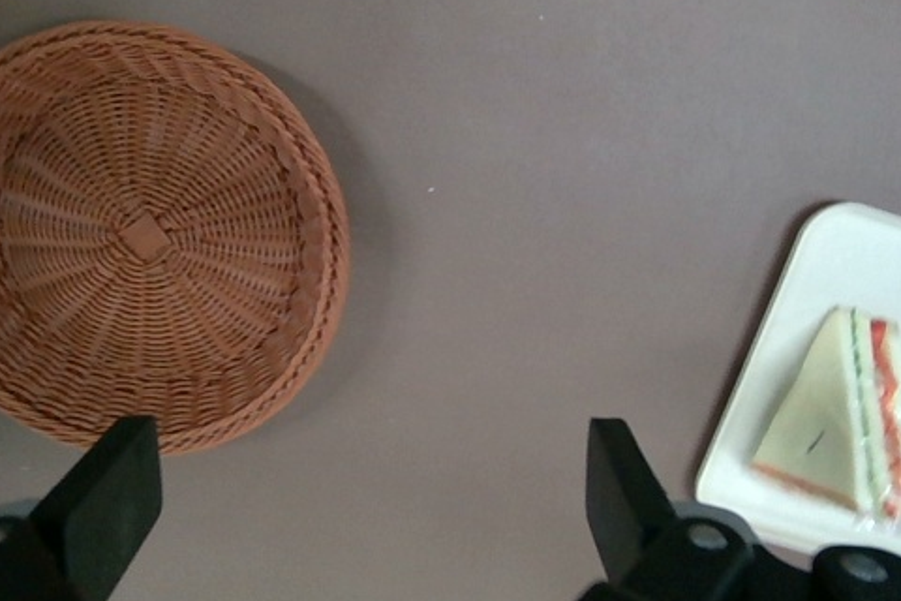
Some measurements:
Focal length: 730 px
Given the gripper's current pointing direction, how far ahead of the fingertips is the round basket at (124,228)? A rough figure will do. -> approx. 348 millimetres
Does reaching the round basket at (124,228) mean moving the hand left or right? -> left
